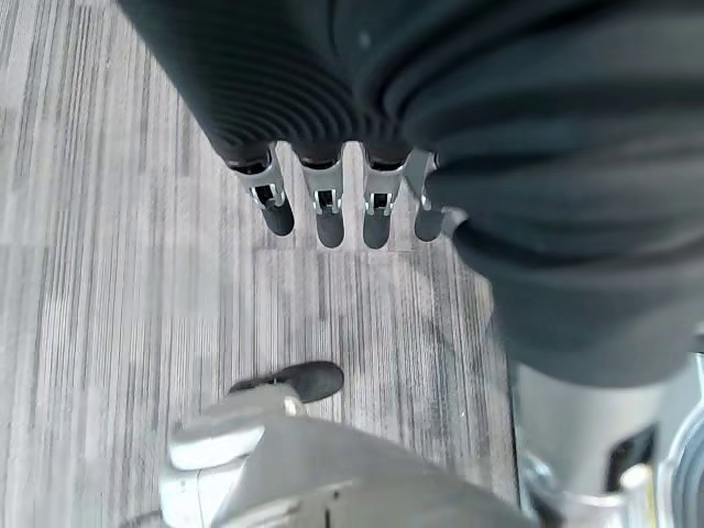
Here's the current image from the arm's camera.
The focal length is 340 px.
**Question:** Can you tell how far point (608, 343) is from the camera?
**Answer:** 2.4 inches

**Question:** Can you tell how far point (525, 429) is from the camera?
**Answer:** 3.6 inches

**Question:** Can you tell how far point (242, 103) is from the camera?
**Answer:** 2.9 inches

**Question:** Can you tell how far point (603, 448) is from the camera?
**Answer:** 3.3 inches

**Question:** Can you tell how far point (221, 375) is from the camera?
**Answer:** 20.7 inches

**Question:** Can you tell how far point (651, 400) is from the camera?
**Answer:** 2.4 inches

**Question:** What's the camera's distance to point (328, 259)?
**Answer:** 22.8 inches

